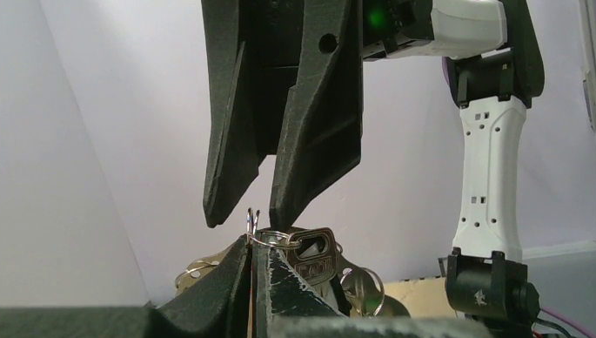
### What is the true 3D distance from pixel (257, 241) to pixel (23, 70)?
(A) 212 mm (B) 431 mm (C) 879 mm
C

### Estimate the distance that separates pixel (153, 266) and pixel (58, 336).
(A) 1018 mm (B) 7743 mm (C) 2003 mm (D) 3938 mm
A

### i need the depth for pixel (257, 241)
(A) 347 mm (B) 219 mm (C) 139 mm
C

